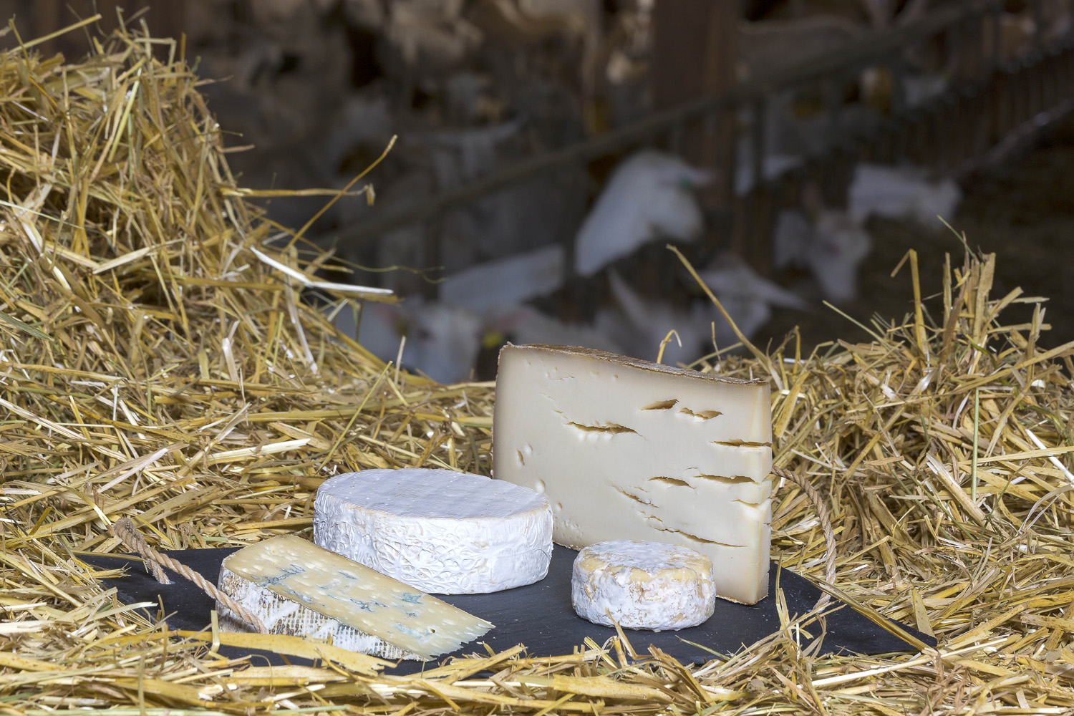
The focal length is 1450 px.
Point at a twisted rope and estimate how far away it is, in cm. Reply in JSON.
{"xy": [177, 568], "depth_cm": 64.1}
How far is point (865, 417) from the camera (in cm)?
79.1
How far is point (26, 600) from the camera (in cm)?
64.0
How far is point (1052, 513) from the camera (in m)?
0.752
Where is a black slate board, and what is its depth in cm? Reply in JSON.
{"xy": [538, 616], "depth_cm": 67.5}
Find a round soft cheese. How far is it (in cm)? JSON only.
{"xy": [436, 528], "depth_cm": 68.2}
